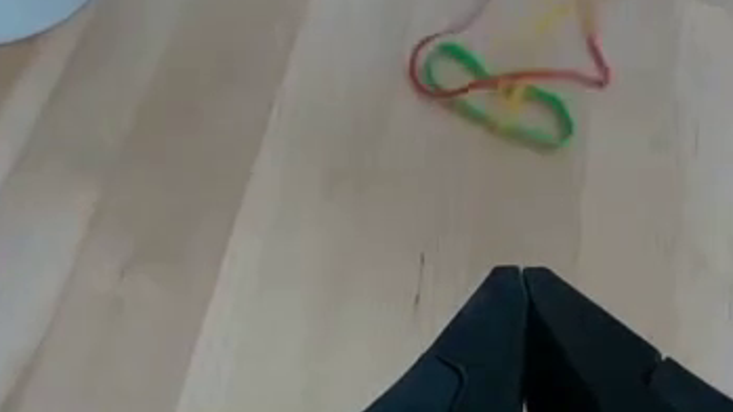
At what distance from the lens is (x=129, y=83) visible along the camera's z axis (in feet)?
0.919

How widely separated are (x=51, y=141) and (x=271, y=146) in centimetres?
8.0

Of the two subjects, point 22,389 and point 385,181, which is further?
point 385,181

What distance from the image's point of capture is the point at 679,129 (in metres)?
0.321

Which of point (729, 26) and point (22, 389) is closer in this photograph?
point (22, 389)

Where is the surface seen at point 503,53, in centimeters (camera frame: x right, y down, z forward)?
(6.6, -7.3, 32.0)

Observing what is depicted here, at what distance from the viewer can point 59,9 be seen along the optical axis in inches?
10.98

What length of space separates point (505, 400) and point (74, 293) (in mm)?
213

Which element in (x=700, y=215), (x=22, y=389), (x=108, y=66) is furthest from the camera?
(x=700, y=215)

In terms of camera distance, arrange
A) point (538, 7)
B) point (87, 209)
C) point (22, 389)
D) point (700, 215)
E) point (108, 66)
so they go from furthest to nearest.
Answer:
point (538, 7) > point (700, 215) > point (108, 66) > point (87, 209) > point (22, 389)

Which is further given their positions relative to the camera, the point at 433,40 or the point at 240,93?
the point at 433,40

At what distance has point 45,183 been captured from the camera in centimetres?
25.9

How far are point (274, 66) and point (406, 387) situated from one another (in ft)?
0.796

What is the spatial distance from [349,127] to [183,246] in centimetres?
8.3

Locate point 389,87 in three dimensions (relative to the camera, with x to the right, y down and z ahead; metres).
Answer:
(0.011, -0.053, 0.301)

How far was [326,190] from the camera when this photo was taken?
277mm

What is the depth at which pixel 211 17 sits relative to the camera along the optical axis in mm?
298

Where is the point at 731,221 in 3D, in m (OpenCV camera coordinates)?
(0.173, 0.008, 0.305)

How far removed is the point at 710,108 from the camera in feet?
1.081

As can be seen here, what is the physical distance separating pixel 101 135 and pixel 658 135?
24.7 centimetres

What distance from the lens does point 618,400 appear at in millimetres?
64

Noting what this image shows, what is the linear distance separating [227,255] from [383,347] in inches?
2.64

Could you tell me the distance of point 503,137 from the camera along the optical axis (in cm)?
30.1
